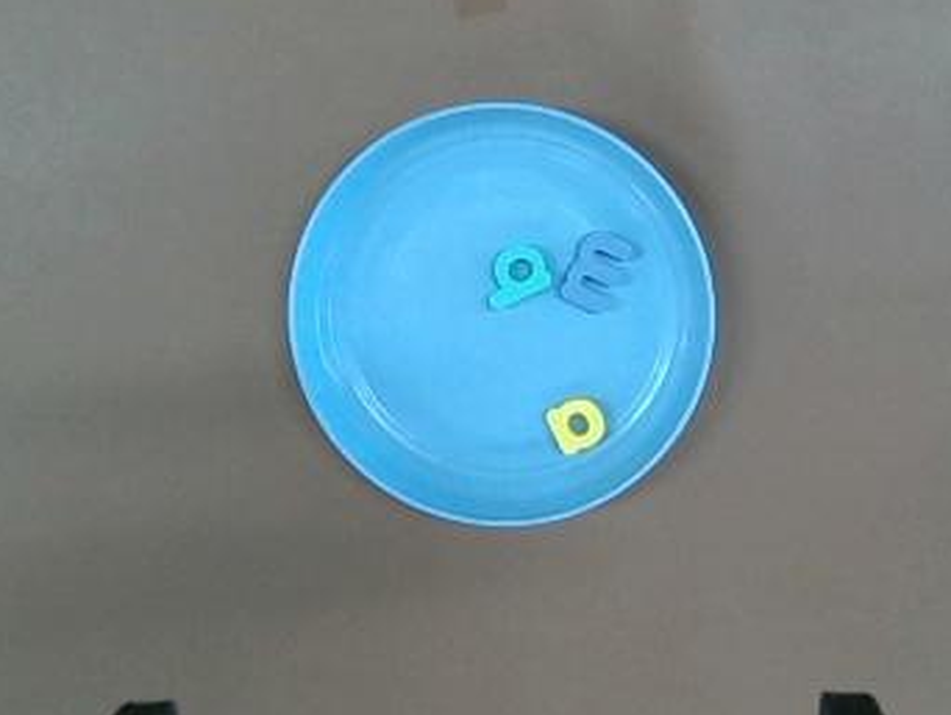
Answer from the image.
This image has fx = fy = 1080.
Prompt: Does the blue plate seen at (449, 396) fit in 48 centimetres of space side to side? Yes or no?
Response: Yes

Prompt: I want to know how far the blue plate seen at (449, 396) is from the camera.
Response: It's about 52.5 centimetres away.

